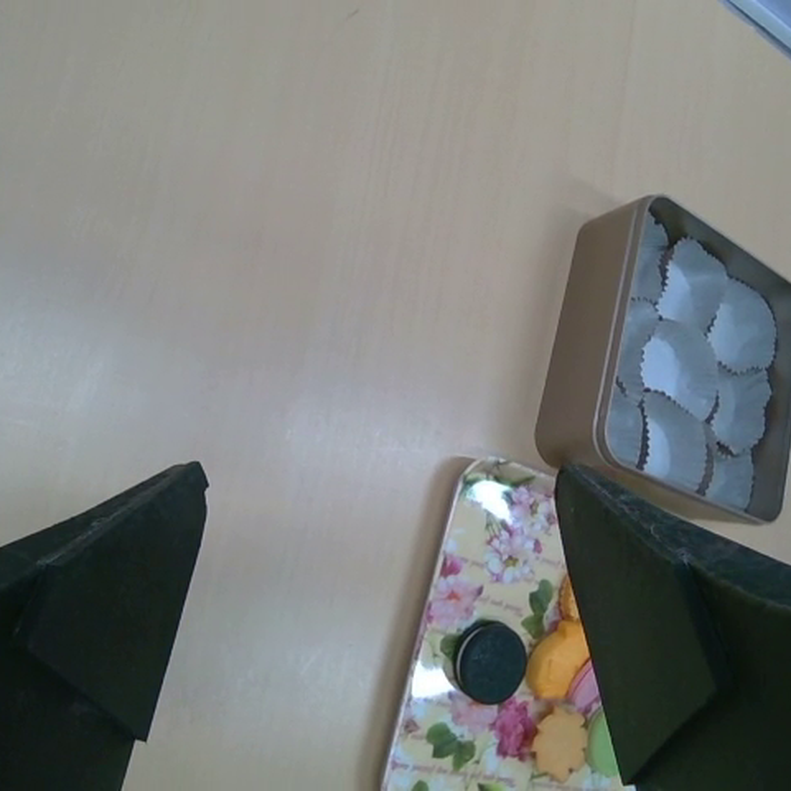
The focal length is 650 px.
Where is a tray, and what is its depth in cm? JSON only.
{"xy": [491, 519], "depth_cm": 39.4}
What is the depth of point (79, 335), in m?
0.296
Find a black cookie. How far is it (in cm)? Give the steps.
Location: (490, 661)
Opposite edges: (469, 696), (505, 625)
Span in the image = sqrt((505 - 469)^2 + (696 - 625)^2) = 80 px
True span: about 4.4 cm
Distance = focal length * true span / span in the image = 650 * 4.4 / 80 = 35.8 cm
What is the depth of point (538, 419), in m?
0.421
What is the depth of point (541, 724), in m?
0.384
